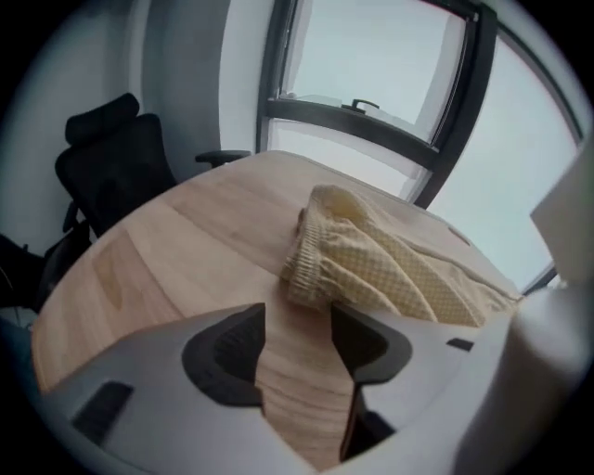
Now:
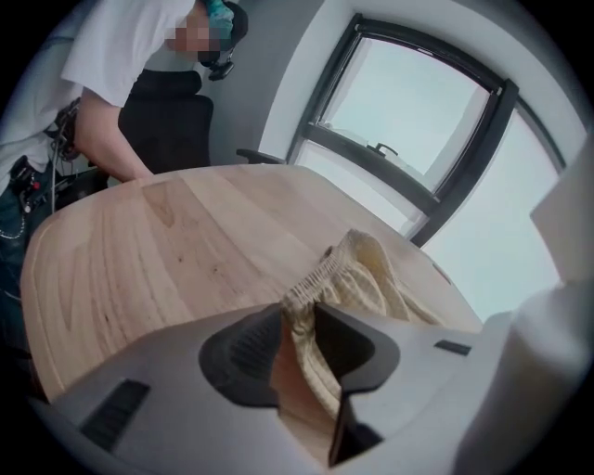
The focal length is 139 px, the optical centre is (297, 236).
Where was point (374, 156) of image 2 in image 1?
[353, 115]
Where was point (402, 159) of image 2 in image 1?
[385, 111]
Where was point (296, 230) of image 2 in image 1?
[267, 257]
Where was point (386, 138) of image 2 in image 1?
[361, 93]
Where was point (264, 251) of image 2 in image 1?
hidden
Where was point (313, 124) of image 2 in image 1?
[274, 99]
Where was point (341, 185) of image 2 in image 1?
[324, 157]
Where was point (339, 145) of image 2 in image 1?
[309, 113]
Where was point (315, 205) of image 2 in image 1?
[292, 201]
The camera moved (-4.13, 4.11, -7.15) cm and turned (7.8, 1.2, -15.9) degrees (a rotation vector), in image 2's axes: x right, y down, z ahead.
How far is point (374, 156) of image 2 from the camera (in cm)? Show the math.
In image 1: (353, 115)
Lens distortion: too large to triangulate
Estimated depth ~ 62.0 cm
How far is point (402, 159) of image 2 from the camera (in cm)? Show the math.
In image 1: (385, 111)
Lens distortion: too large to triangulate
Estimated depth ~ 59.3 cm
